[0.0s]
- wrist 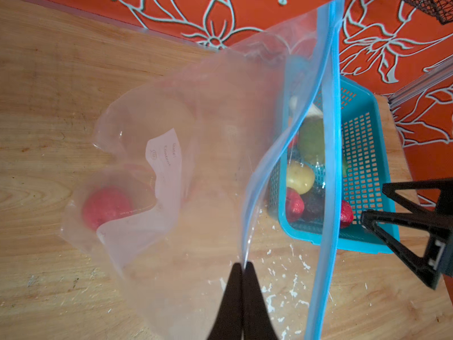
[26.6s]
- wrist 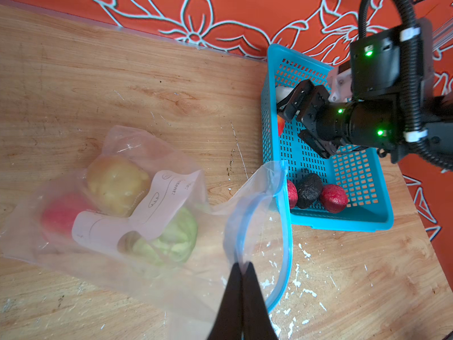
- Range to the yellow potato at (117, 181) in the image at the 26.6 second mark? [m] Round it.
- 0.27 m.
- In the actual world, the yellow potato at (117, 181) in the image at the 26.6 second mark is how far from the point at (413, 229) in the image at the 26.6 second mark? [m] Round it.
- 0.73 m.
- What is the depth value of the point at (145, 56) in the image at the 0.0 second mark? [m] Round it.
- 0.41 m.
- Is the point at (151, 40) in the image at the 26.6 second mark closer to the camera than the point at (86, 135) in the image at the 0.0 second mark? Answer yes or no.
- No.
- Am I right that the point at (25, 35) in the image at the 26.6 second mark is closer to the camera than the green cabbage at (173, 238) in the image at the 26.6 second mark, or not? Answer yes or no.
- No.
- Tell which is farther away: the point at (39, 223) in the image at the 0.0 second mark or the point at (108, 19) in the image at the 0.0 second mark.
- The point at (108, 19) in the image at the 0.0 second mark.
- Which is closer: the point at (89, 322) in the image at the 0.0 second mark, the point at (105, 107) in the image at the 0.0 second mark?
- The point at (89, 322) in the image at the 0.0 second mark.
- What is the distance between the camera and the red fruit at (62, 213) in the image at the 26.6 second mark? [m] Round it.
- 0.26 m.
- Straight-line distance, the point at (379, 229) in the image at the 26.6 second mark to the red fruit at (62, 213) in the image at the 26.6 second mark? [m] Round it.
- 0.49 m.
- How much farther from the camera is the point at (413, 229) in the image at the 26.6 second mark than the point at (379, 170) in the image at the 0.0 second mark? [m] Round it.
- 0.11 m.
